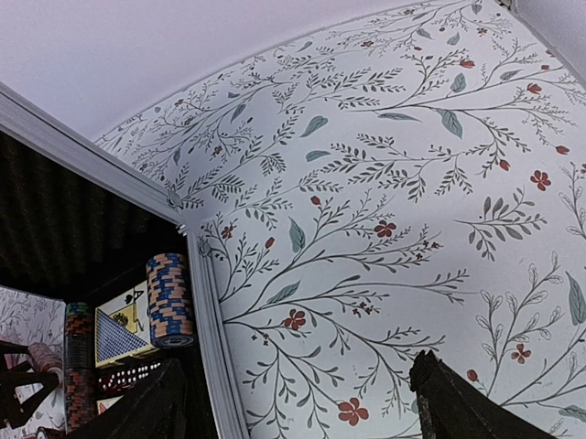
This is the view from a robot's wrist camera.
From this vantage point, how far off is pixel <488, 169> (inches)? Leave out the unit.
7.9
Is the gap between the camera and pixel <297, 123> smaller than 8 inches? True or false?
false
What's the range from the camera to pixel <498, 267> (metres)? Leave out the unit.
0.170
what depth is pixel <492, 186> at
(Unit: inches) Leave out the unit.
7.7
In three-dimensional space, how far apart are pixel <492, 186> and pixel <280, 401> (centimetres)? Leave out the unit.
21.3
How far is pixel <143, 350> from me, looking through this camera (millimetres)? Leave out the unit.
219
